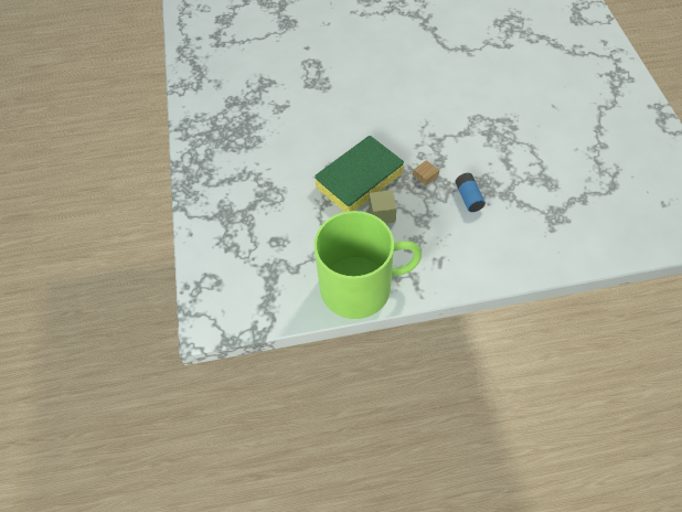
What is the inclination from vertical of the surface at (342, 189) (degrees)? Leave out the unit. 89
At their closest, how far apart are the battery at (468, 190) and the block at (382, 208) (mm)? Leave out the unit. 94
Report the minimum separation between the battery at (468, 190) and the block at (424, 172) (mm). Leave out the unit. 28
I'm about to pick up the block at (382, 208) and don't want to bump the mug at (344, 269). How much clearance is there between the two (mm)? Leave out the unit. 53
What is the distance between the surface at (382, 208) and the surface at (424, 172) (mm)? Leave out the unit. 97
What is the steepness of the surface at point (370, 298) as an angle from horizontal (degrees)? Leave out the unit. 90
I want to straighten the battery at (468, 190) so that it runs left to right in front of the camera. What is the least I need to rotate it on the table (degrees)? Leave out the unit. 75
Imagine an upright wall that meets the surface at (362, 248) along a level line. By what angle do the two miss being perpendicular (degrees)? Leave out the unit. 90
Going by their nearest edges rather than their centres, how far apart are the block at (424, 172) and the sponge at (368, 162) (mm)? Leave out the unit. 15
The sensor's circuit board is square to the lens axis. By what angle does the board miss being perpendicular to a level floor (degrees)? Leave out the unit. 59
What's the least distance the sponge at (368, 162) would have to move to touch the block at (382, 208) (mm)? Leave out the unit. 7
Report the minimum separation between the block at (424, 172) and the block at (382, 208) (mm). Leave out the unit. 57
